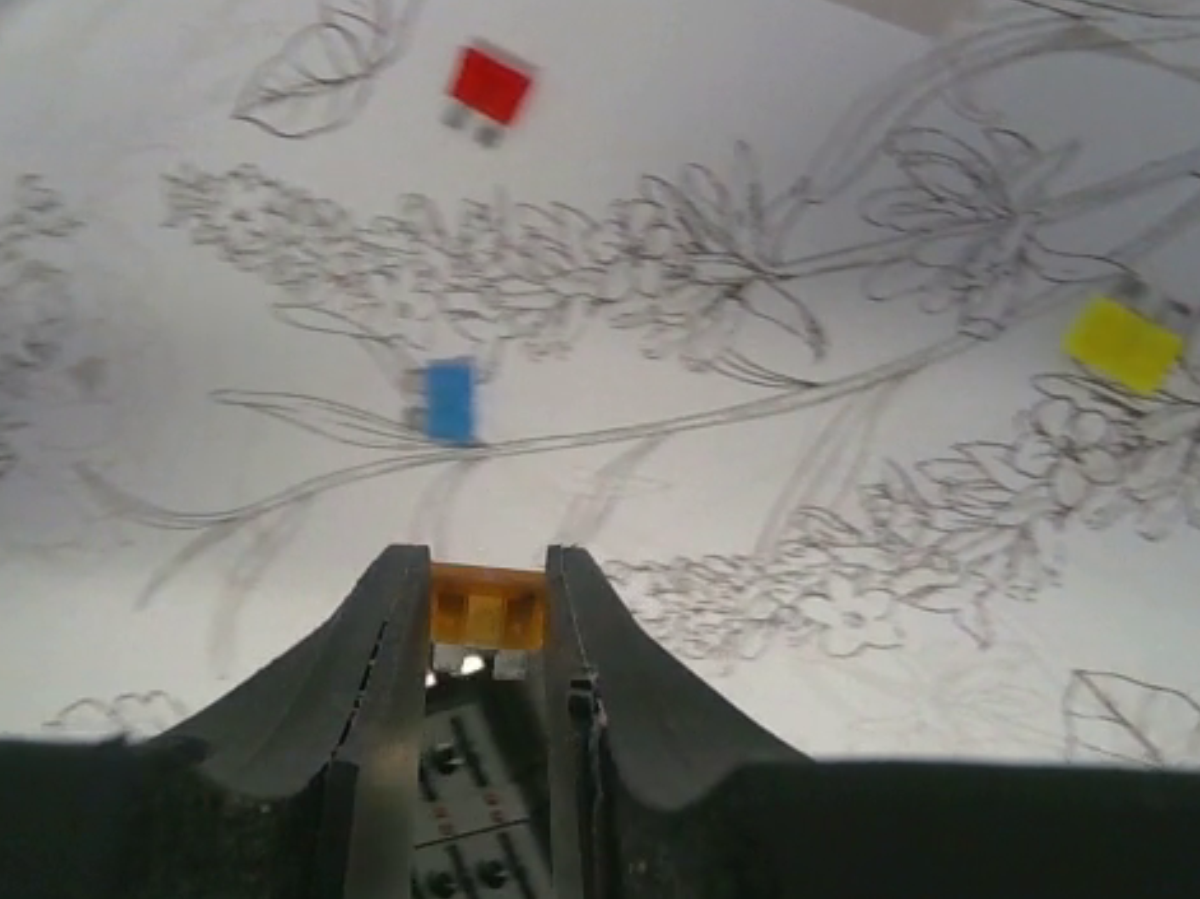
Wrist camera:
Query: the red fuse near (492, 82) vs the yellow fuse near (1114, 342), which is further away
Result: red fuse
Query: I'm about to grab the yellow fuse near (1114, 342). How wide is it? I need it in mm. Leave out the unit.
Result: 14
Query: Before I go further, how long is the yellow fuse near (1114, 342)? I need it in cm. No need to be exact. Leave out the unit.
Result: 2
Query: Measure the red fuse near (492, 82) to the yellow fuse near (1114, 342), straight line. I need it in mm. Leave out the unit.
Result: 146
